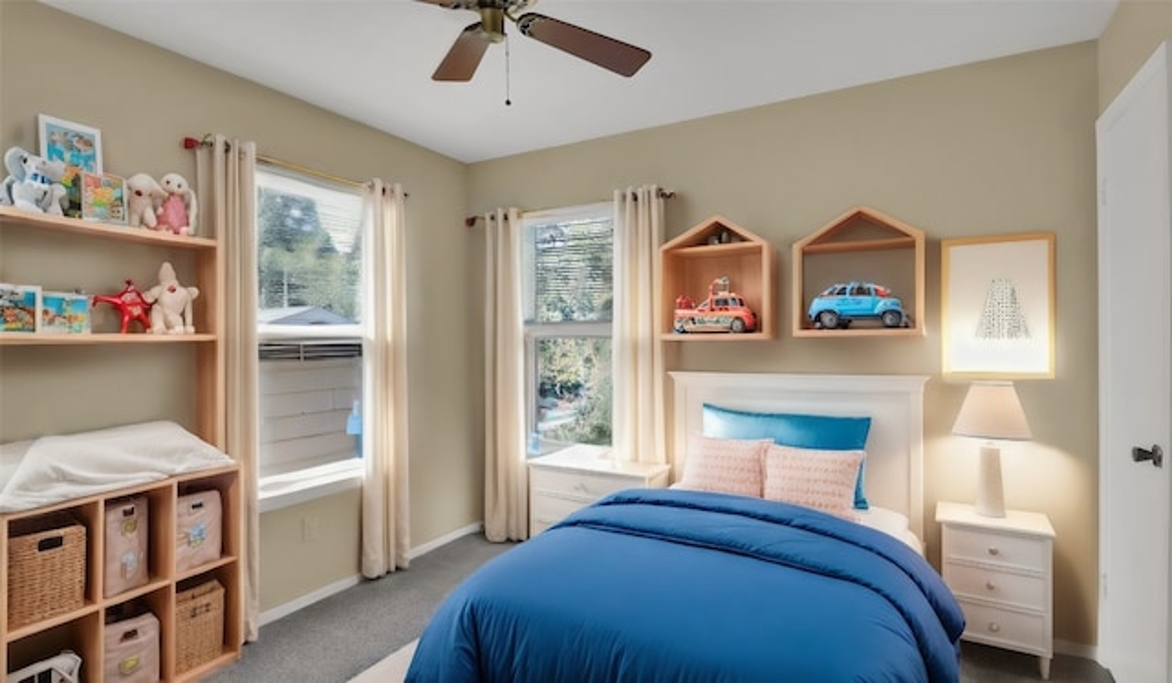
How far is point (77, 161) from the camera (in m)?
2.23
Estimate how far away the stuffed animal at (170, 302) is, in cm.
244.9
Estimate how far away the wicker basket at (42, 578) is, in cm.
198.9
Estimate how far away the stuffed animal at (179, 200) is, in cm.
247.7
